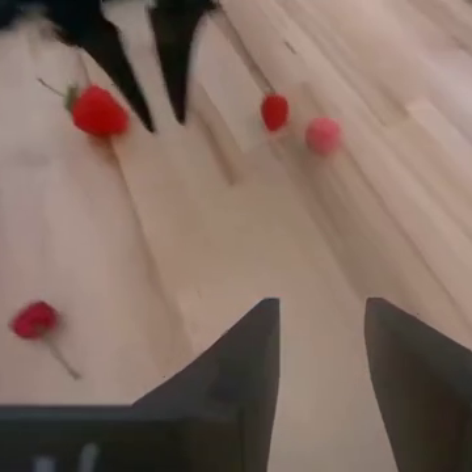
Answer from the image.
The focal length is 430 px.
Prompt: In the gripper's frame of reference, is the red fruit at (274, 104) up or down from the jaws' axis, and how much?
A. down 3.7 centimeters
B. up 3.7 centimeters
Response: B

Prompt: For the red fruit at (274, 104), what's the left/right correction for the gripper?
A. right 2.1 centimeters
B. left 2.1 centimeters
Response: B

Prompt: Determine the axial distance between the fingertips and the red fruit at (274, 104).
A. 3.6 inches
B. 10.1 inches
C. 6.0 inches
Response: B

